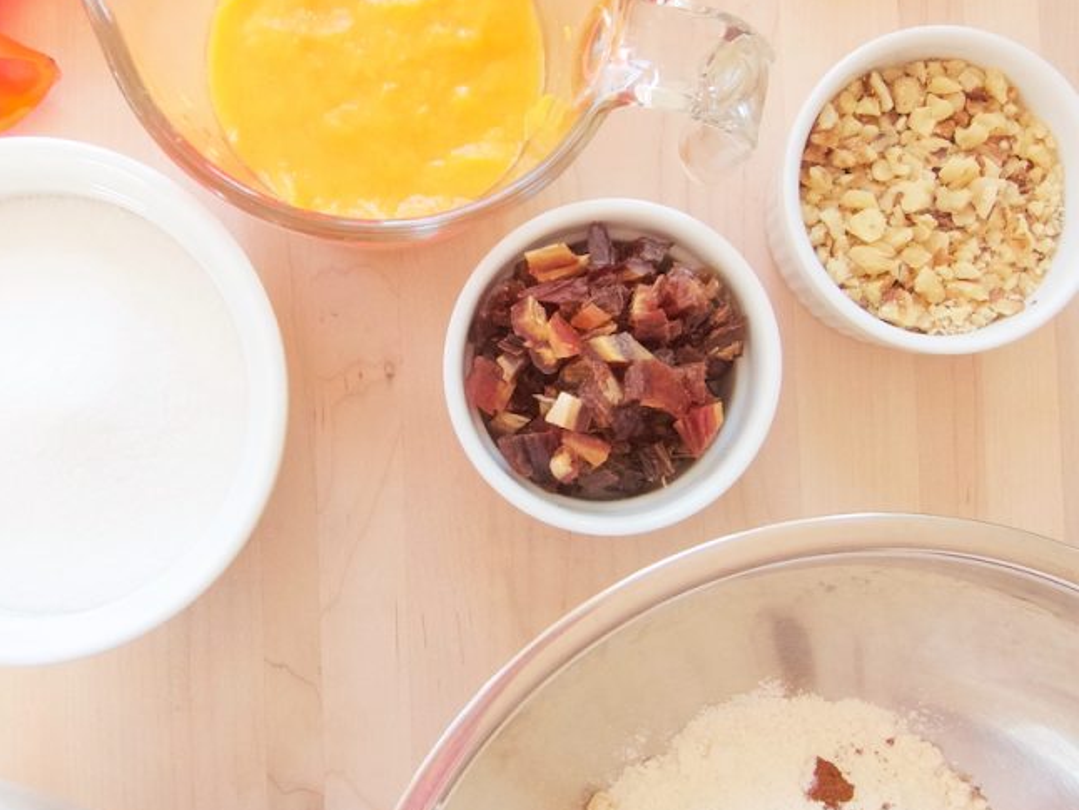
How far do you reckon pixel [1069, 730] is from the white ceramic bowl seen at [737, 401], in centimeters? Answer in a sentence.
I get 11.3 cm.
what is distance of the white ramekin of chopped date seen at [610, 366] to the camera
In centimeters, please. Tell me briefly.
52.6 cm.
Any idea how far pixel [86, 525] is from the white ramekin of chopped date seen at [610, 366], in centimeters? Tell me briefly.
Roughly 13.4 cm in a straight line.
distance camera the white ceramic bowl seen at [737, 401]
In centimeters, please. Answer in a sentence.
The camera is 53.6 cm from the white ceramic bowl seen at [737, 401].
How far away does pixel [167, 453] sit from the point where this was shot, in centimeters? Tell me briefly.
Around 54.2 cm.
